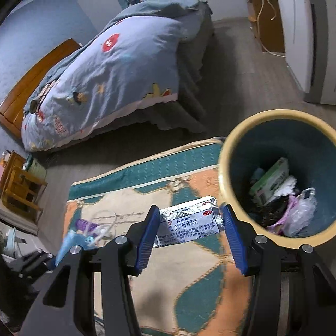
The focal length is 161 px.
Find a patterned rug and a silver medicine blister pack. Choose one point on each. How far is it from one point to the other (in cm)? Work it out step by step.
Patterned rug: at (193, 287), depth ≈ 20.9 cm
Silver medicine blister pack: at (189, 225), depth ≈ 11.4 cm
Gap across the image ≈ 14.6 cm
Depth gap = 20.9 - 11.4 = 9.5 cm
Straight-line distance = √(gap across the image² + depth gap²) = √(14.6² + 9.5²) = 17.4 cm
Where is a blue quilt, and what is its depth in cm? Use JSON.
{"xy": [110, 78], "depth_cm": 38.0}
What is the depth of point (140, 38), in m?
0.287
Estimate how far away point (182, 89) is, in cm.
48.0
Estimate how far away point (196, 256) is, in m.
0.235
